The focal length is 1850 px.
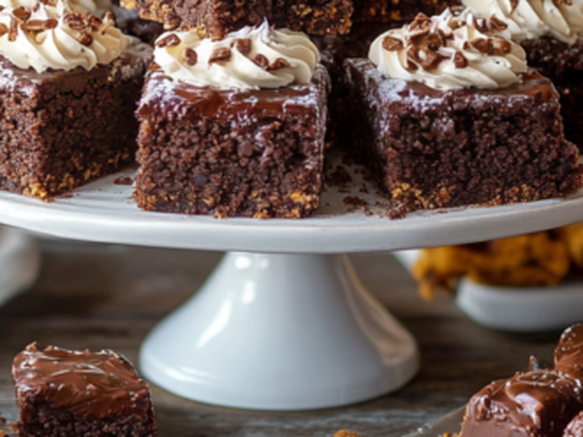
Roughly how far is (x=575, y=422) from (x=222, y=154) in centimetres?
61

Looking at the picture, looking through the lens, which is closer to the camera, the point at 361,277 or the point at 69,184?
the point at 69,184

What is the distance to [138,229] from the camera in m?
2.57

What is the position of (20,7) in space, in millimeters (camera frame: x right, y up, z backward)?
(-403, 313, -2730)

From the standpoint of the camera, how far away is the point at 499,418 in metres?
2.54

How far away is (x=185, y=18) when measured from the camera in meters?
2.73

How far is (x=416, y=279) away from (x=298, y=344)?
0.59m

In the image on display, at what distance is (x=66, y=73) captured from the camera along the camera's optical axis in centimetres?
266

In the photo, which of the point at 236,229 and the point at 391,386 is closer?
the point at 236,229

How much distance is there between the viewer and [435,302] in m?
3.49

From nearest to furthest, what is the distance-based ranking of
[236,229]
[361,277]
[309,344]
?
[236,229]
[309,344]
[361,277]

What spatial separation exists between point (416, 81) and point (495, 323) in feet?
2.63

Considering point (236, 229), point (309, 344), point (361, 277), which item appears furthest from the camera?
point (361, 277)

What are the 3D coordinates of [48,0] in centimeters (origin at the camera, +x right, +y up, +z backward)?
(-37, 33, -280)

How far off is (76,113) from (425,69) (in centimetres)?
51

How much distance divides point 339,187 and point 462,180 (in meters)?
0.20

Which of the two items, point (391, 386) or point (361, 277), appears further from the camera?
point (361, 277)

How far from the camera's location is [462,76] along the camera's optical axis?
263cm

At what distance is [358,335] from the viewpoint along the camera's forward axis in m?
3.07

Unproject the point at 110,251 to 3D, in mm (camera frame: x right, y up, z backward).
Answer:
(-368, -66, -3758)

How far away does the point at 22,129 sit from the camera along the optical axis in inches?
104

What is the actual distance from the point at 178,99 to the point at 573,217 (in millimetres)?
595

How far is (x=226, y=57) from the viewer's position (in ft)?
8.53
